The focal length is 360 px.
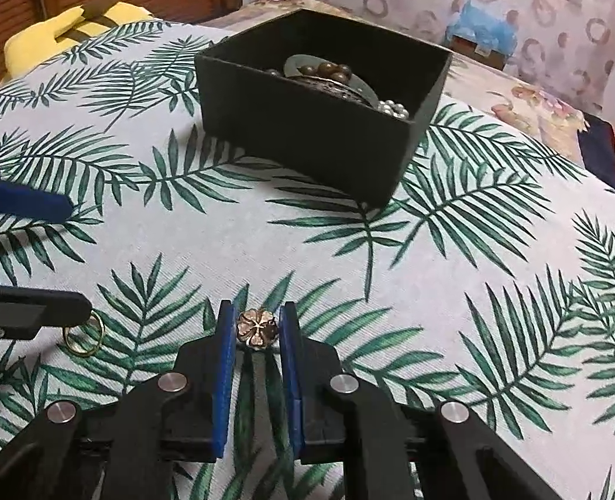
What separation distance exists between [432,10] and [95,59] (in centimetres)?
193.4

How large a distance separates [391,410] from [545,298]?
14.7cm

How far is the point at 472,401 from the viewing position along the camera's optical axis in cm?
13.3

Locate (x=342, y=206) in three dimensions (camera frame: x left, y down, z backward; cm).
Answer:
(-1.9, -2.3, -19.2)

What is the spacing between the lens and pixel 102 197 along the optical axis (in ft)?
0.587

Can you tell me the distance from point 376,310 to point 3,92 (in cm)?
41.3

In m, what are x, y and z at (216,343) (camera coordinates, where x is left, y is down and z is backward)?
(0.025, 0.027, -0.098)

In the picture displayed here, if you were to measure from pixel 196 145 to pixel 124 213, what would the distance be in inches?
2.63

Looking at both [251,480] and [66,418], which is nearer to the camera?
[66,418]

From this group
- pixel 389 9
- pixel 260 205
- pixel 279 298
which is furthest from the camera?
pixel 389 9

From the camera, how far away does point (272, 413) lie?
12.5cm

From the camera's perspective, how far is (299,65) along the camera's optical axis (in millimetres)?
230

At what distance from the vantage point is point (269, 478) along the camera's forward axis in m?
0.110

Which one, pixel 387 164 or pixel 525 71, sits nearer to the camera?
pixel 387 164

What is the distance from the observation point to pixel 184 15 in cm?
101.1

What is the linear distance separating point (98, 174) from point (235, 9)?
4.549ft

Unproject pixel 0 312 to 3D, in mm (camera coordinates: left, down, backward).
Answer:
(101, 24, -87)

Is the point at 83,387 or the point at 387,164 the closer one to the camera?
the point at 83,387

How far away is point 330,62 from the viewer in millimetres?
237

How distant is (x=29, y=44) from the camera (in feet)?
1.365

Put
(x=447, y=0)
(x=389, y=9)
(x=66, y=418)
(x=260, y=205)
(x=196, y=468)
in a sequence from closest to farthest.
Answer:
(x=66, y=418), (x=196, y=468), (x=260, y=205), (x=447, y=0), (x=389, y=9)

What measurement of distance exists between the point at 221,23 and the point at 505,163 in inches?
41.15

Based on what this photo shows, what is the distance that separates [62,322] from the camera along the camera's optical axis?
113 mm
